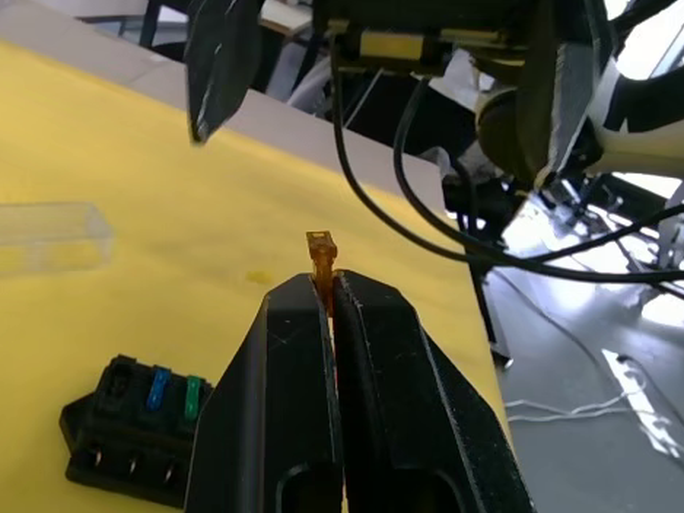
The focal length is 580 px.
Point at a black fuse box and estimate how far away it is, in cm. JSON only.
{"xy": [127, 430], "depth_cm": 20.7}
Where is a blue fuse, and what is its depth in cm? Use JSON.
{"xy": [162, 375], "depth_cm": 22.7}
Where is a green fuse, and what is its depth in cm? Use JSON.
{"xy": [188, 407], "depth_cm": 21.8}
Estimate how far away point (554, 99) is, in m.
0.120
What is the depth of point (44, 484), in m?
0.211
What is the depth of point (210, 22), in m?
0.139
